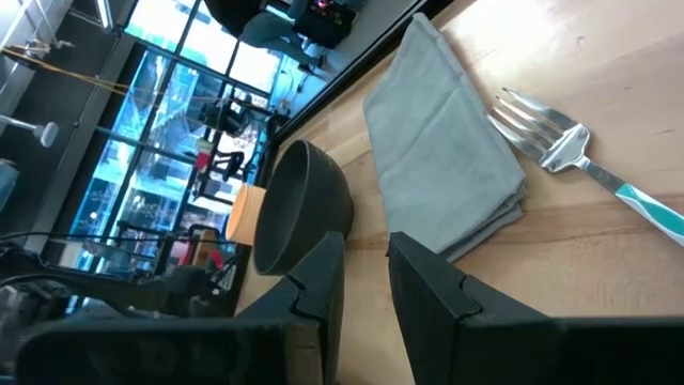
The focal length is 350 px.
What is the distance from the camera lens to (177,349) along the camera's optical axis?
1.33 inches

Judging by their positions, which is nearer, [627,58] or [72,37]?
[627,58]

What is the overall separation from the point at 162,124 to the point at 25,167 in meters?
1.333

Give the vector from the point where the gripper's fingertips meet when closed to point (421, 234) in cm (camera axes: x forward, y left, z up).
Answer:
(13.3, -4.6, -1.2)

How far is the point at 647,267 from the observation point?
13.8 centimetres

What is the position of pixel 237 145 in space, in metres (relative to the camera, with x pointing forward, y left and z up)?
(4.203, 1.235, 0.532)

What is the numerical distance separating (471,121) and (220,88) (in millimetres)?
4472

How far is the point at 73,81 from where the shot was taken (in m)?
3.669

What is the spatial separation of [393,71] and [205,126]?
4168 millimetres

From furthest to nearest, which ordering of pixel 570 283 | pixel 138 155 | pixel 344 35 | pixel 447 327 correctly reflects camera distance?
pixel 138 155 → pixel 344 35 → pixel 570 283 → pixel 447 327

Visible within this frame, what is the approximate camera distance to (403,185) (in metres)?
0.289

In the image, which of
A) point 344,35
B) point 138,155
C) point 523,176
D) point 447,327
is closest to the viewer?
point 447,327

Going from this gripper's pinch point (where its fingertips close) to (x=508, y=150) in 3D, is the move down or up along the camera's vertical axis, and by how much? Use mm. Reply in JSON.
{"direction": "up", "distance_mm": 41}

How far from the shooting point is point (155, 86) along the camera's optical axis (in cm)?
395.7

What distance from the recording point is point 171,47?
403.7 centimetres

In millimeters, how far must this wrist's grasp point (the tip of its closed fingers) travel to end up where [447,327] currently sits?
44

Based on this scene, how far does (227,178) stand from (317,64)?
1659 millimetres

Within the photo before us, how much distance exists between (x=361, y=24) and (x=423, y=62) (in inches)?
118.57

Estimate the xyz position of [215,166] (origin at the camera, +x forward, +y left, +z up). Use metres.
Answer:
(4.061, 1.456, 0.278)

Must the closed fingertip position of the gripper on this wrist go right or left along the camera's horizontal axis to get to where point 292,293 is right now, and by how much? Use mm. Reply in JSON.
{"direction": "left", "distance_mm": 20}

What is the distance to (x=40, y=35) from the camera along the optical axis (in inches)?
138.57

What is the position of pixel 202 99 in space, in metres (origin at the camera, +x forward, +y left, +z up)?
(4.165, 1.651, 1.080)

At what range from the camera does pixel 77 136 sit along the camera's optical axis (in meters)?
3.616

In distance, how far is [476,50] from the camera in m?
0.273

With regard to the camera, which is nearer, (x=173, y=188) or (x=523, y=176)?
(x=523, y=176)

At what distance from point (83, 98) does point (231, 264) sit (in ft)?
13.273

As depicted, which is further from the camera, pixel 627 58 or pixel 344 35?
pixel 344 35
